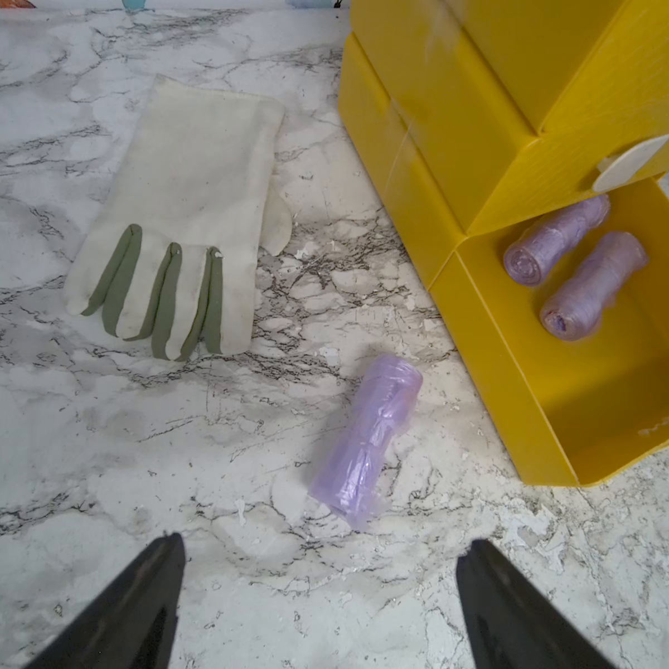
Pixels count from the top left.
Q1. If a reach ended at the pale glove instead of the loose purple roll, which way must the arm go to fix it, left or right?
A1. right

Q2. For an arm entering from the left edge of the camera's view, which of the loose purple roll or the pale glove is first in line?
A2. the pale glove

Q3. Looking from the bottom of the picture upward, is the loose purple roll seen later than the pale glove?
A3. no

